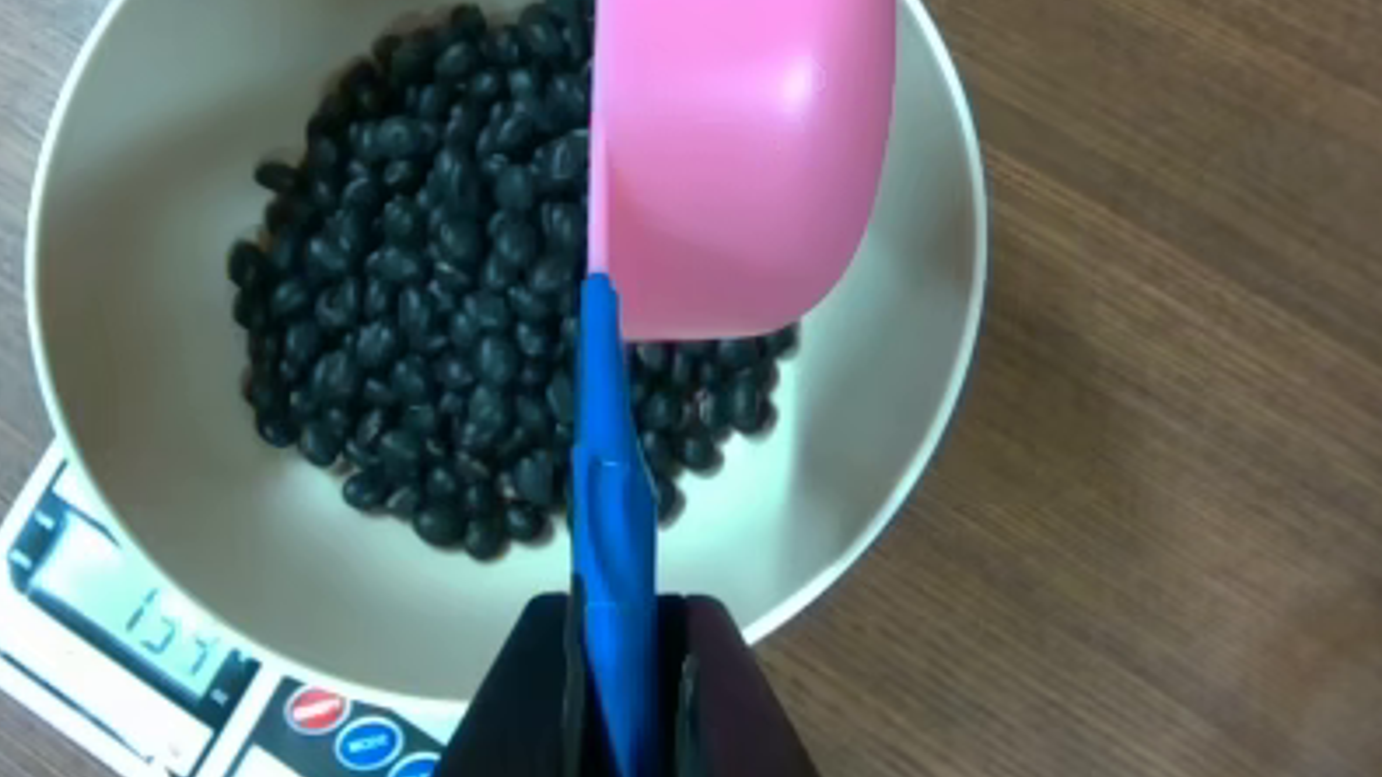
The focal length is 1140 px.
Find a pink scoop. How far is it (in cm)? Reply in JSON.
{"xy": [739, 92], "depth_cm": 11.8}
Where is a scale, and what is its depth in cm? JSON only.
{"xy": [274, 761], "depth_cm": 25.4}
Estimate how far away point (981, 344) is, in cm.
29.1
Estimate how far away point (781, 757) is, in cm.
6.6
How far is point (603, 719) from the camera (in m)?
0.076
